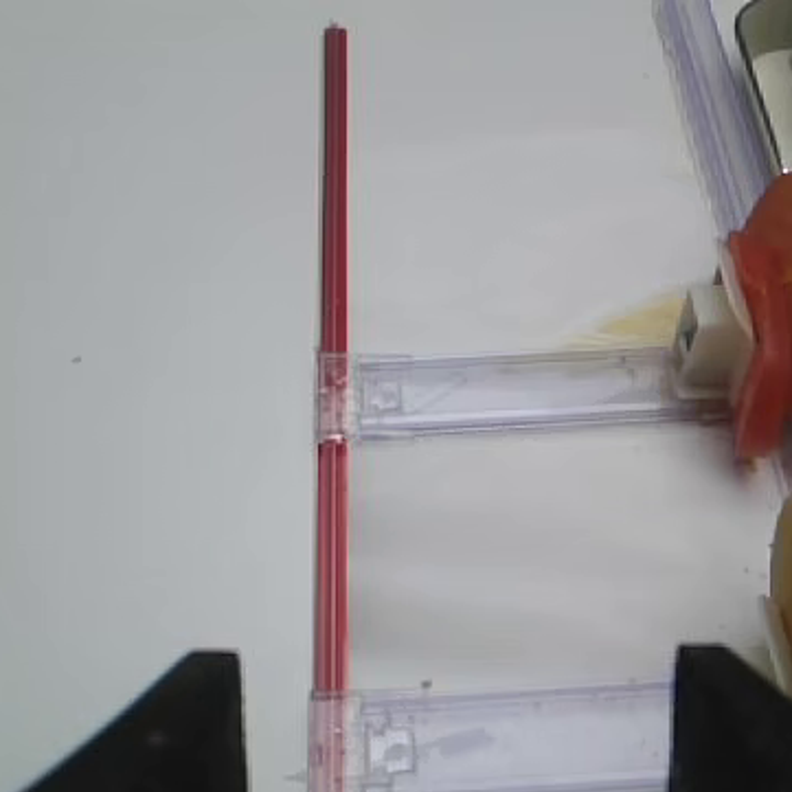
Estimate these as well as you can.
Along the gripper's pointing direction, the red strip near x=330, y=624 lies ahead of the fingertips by 21.0 cm.
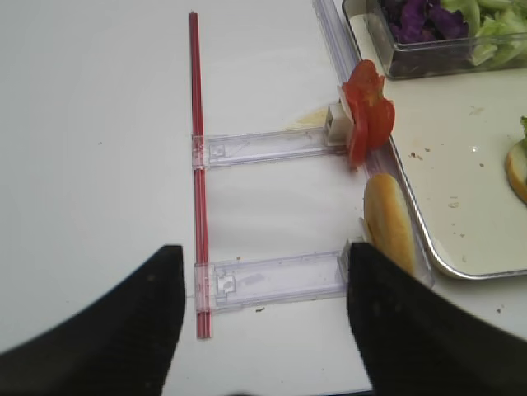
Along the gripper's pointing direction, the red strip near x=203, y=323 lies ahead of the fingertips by 14.9 cm.
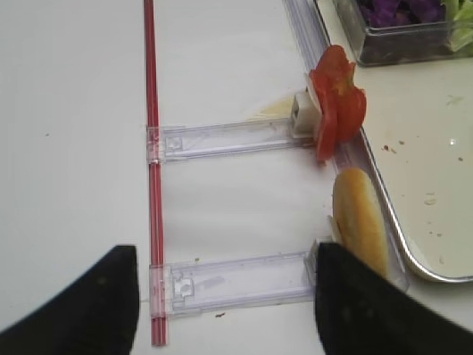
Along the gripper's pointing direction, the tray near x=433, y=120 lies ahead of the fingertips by 29.4 cm.
